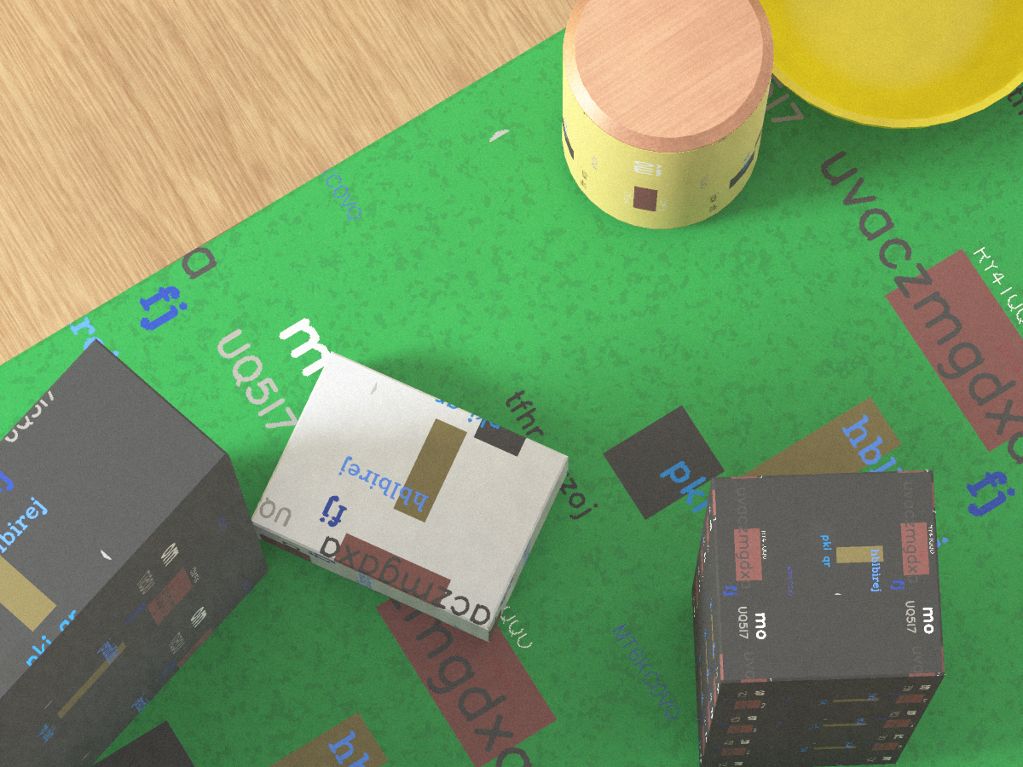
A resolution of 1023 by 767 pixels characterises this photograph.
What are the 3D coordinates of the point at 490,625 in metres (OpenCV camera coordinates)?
(-0.008, 0.087, 1.523)

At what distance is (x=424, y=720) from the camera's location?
1539 mm

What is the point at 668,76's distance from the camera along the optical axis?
1479mm

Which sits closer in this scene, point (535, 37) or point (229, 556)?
point (229, 556)

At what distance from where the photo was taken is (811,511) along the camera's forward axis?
4.437 feet

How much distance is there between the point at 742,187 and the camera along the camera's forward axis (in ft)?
5.165

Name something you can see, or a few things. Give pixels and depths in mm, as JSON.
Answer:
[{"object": "box", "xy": [409, 496], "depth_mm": 1530}]

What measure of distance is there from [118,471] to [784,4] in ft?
1.212

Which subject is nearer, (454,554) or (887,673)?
(887,673)

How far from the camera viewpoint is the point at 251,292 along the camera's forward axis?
1.576 m

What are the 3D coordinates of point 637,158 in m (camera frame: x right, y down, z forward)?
(0.044, -0.079, 1.490)

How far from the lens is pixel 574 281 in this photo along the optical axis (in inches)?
62.05

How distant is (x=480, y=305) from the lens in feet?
5.165

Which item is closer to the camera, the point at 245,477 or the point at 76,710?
the point at 76,710

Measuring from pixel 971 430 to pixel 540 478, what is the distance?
16.3 cm

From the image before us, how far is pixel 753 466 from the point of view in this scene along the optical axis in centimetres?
155.9

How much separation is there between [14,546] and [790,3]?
40.8 cm

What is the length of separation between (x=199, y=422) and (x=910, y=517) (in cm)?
32.5
